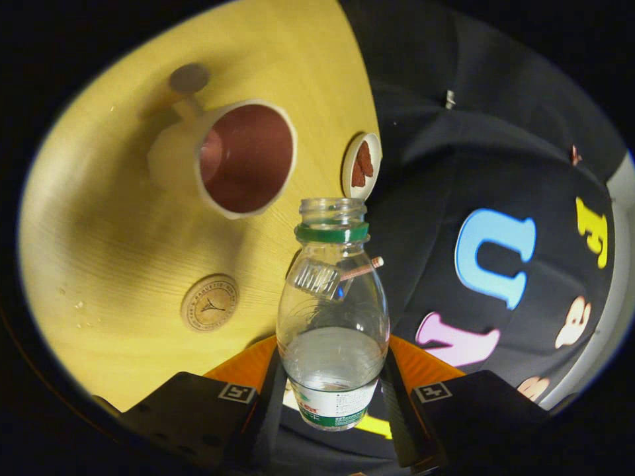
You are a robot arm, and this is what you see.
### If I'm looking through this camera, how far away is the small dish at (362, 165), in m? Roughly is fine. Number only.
0.58

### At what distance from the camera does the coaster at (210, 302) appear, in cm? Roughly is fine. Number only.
31

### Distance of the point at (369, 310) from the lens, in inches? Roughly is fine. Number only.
4

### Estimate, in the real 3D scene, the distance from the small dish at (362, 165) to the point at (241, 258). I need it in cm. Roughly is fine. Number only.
44

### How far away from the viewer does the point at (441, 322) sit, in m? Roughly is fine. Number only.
0.50

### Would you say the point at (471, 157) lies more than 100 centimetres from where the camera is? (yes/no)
no

